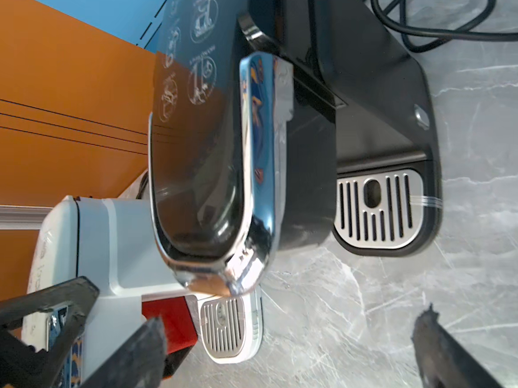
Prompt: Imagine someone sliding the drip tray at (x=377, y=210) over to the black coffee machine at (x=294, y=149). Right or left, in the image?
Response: Left.

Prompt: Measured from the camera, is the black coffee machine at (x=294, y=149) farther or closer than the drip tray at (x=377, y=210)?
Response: Closer.

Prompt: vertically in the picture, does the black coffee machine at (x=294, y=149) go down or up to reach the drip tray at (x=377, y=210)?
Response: Down.

